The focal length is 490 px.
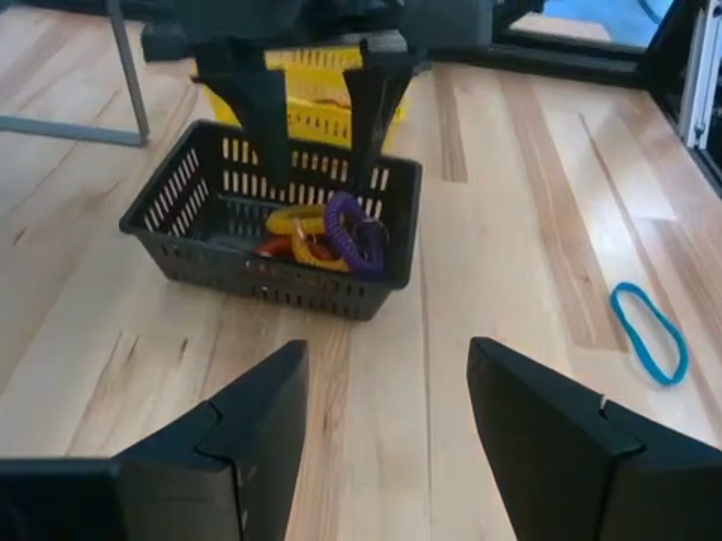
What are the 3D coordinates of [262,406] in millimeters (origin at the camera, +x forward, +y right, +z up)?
(71, -15, -20)

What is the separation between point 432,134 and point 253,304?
0.25 m

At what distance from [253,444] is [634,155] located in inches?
19.97

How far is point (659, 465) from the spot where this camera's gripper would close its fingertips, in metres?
0.06

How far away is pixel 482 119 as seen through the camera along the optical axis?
47.8 centimetres

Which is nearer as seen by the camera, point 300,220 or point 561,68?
point 300,220

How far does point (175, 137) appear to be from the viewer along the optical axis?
15.73 inches

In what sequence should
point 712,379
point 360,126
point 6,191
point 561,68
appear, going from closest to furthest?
1. point 360,126
2. point 712,379
3. point 6,191
4. point 561,68

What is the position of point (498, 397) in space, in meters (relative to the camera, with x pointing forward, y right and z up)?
(0.091, 0.026, -0.024)

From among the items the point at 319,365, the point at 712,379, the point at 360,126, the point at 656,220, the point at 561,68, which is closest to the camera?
the point at 360,126

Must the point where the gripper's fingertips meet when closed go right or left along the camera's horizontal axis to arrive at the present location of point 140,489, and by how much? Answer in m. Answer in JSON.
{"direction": "left", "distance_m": 0.024}

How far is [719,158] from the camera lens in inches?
23.94

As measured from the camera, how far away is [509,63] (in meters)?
0.55

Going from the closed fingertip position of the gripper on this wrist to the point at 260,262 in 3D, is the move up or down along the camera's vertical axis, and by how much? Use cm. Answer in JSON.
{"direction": "up", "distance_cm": 2.4}

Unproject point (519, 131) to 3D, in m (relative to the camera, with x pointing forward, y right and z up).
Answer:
(0.471, 0.152, 0.133)

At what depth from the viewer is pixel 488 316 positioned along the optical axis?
1.031 feet

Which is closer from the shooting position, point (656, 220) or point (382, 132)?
point (382, 132)

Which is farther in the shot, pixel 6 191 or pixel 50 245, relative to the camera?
pixel 6 191

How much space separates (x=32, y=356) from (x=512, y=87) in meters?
0.50

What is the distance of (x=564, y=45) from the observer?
57.3 cm

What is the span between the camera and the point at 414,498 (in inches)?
9.17

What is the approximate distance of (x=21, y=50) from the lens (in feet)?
1.51

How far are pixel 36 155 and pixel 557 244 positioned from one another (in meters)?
0.40

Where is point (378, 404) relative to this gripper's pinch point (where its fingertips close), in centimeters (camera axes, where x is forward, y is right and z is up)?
(15.4, 0.2, -5.3)

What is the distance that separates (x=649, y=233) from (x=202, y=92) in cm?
40.6

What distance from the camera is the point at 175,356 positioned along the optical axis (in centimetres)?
26.7

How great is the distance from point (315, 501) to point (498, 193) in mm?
281
